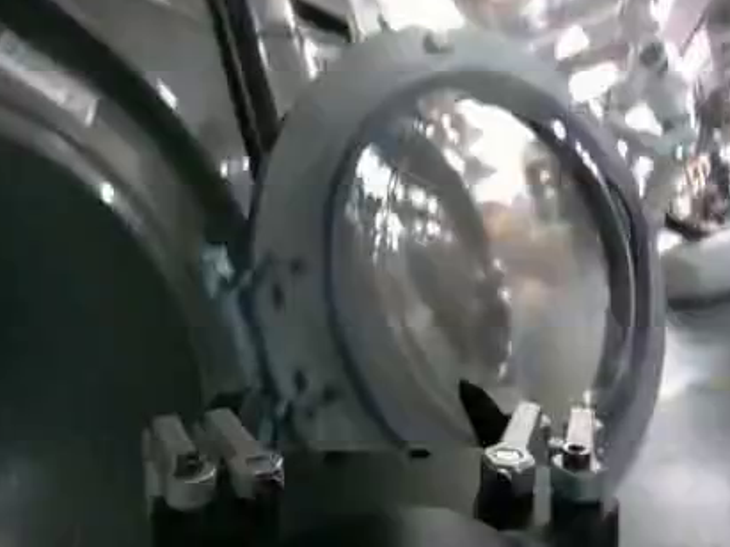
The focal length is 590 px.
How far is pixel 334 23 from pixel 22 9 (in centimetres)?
48.9

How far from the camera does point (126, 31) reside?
0.440 metres

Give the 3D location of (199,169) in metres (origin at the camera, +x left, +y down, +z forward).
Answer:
(0.139, -0.087, 0.485)

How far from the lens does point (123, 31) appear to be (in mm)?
437

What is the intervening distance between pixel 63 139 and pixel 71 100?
0.098 ft

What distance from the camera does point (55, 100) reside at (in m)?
0.390

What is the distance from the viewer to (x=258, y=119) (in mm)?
671

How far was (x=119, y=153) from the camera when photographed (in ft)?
1.413

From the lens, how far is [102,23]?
0.417 meters

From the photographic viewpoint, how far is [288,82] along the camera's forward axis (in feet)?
2.222

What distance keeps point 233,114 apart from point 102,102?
0.504 ft

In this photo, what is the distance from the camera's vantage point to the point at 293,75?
68.6 centimetres

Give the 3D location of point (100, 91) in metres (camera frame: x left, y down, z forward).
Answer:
(0.194, -0.133, 0.419)

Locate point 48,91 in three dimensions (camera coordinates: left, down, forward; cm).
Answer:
(21.4, -12.3, 38.5)

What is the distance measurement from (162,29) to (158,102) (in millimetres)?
78

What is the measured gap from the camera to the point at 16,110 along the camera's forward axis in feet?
1.199

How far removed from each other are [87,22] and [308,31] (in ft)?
1.192
